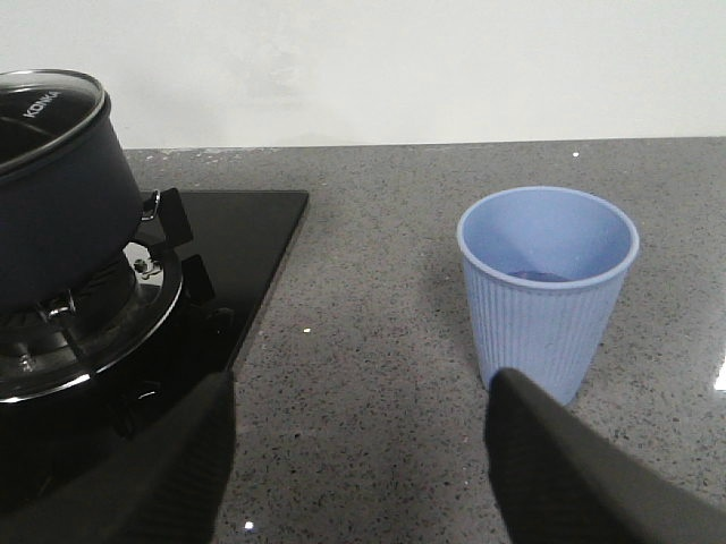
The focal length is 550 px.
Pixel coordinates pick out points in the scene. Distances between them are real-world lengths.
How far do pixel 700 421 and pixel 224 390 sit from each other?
28.8cm

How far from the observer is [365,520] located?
0.907 feet

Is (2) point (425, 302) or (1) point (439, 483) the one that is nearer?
(1) point (439, 483)

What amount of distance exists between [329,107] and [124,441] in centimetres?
37.7

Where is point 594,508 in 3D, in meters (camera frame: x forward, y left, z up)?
(0.075, -0.031, -0.033)

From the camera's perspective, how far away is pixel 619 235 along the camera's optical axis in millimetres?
265

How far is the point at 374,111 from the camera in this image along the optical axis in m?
0.568

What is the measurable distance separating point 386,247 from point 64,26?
0.411m

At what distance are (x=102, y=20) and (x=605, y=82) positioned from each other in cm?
48.8

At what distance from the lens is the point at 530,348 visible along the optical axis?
26.8cm

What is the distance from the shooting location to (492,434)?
0.117 meters

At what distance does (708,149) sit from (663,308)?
22.3cm

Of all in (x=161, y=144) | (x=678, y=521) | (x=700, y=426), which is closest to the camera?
(x=678, y=521)

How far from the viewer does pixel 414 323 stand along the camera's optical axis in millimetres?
378

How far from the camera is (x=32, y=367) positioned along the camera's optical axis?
1.191 ft

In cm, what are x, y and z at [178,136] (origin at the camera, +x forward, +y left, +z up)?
(62.7, 21.2, 13.9)

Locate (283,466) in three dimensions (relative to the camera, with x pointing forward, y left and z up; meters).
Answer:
(0.305, 0.046, -0.113)

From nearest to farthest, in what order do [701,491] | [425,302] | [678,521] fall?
[678,521]
[701,491]
[425,302]

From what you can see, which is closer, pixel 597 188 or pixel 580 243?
pixel 580 243

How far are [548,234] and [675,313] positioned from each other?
0.416 ft

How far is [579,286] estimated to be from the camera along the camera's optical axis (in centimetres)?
23.5

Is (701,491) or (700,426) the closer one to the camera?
(701,491)

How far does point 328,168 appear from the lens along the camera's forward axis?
55.5cm
